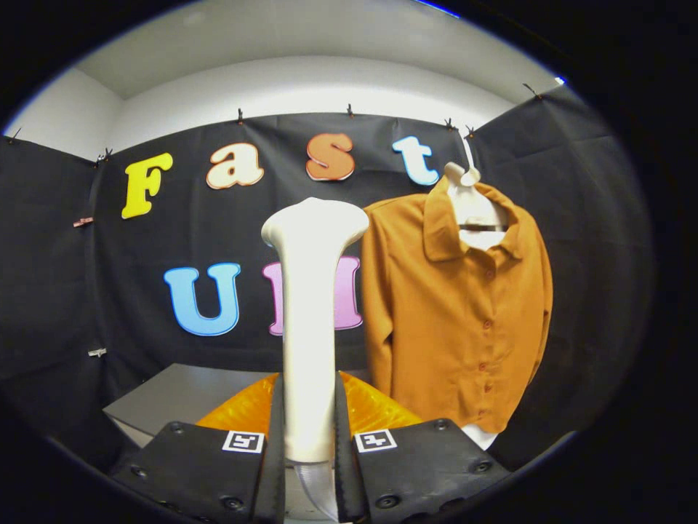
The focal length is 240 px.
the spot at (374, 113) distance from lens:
980 mm
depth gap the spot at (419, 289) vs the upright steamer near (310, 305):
234 mm
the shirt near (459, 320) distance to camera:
368 mm
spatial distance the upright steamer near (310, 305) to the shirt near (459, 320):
330 mm
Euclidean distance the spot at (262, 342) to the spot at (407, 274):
705 mm
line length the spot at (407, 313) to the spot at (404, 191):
763 mm
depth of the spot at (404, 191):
966 mm
